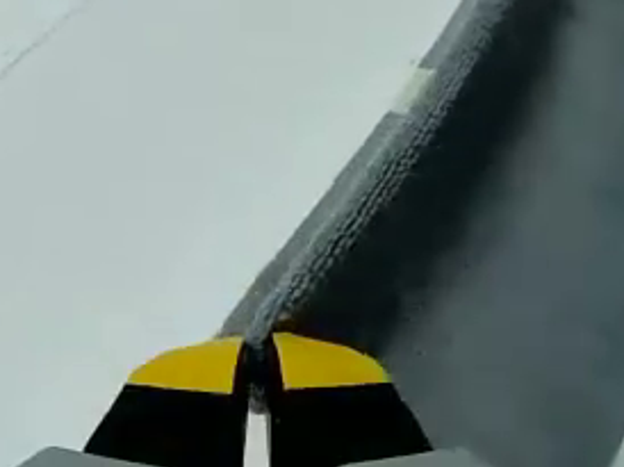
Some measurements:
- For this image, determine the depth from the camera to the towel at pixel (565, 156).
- 23.0 centimeters.
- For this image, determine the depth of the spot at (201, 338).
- 23.1 centimeters.
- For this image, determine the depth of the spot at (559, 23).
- 26.3 centimeters.
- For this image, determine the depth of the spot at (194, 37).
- 33.5 centimeters.
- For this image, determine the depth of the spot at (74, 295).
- 25.1 centimeters.
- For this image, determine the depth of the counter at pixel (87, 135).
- 30.6 centimeters.
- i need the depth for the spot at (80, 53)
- 35.3 centimeters.
